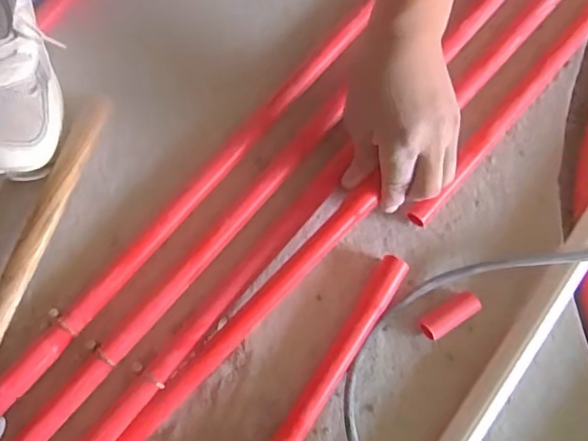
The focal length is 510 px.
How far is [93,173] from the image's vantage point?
47.2 cm

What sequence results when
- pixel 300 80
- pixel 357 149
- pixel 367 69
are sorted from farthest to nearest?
1. pixel 300 80
2. pixel 357 149
3. pixel 367 69

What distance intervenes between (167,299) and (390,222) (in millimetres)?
210

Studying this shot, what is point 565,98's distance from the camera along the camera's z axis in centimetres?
52.1

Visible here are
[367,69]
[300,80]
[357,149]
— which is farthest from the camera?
[300,80]

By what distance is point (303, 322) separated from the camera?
1.453ft

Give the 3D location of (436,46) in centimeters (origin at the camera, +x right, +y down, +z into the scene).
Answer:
(10.8, -13.2, 40.8)

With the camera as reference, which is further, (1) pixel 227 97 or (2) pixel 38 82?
(1) pixel 227 97

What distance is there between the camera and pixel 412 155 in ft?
1.289

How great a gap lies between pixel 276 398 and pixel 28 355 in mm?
209

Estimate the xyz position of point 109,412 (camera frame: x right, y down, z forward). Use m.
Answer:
(-0.152, 0.157, 0.400)

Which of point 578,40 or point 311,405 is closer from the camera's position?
point 311,405

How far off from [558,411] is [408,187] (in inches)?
9.12

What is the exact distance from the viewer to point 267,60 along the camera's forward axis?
19.84 inches

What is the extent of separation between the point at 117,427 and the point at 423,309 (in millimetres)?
281

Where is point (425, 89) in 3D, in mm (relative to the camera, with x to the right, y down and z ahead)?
(96, -95, 389)

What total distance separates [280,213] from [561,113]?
0.951 feet

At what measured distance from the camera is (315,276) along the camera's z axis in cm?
45.1

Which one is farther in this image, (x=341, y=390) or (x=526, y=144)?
(x=526, y=144)

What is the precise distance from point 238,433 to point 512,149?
0.362 m

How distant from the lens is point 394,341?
44.2 cm

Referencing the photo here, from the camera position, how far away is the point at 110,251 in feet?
1.464

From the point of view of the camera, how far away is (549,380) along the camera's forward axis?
17.52 inches
